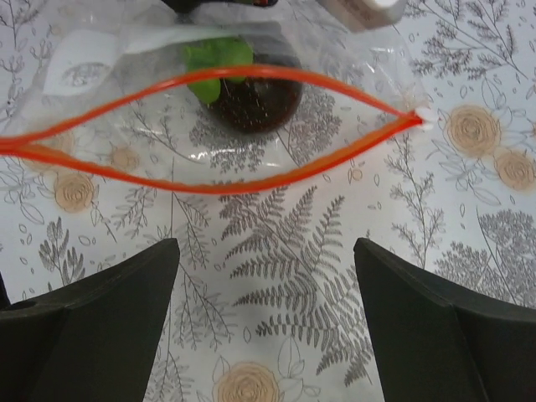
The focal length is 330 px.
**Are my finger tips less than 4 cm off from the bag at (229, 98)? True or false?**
False

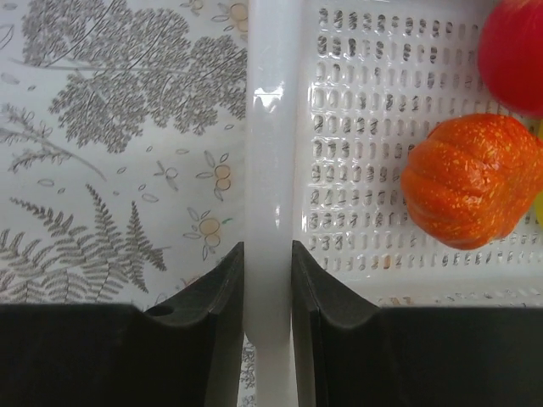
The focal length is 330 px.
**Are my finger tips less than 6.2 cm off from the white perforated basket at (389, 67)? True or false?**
False

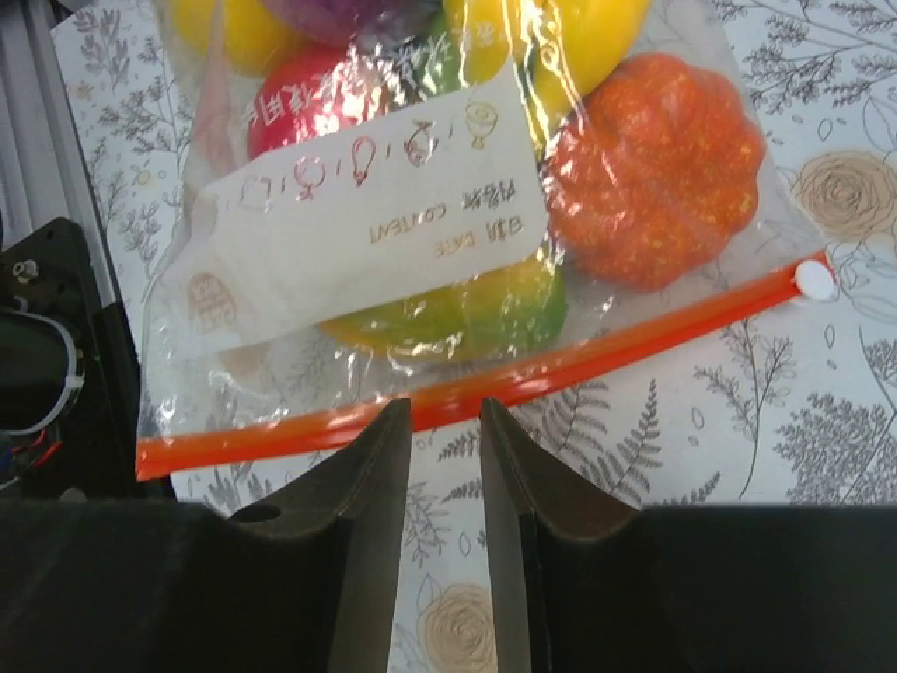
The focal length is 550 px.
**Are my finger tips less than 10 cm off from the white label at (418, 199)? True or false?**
True

